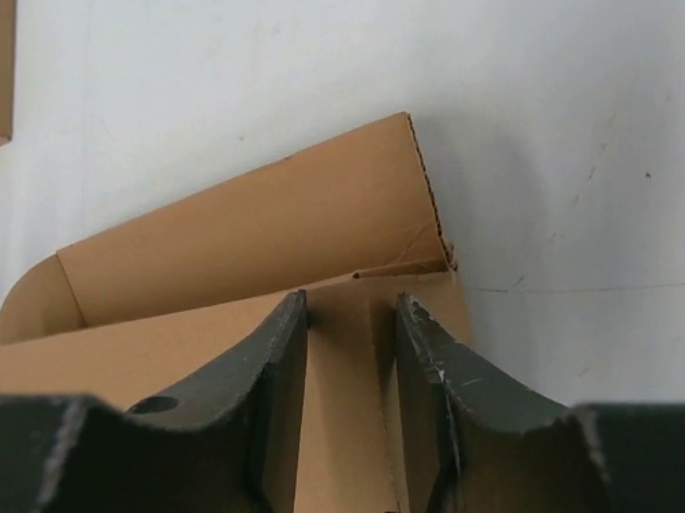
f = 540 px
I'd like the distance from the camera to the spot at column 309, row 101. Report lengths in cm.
25.3 cm
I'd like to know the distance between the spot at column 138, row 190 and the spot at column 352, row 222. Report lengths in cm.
17.0 cm
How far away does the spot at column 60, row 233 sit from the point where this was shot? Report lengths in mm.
386 mm
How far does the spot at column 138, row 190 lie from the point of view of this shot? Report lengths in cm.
33.2 cm
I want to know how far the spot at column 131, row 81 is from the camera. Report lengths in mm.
341 mm
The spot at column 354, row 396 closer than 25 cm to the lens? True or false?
True
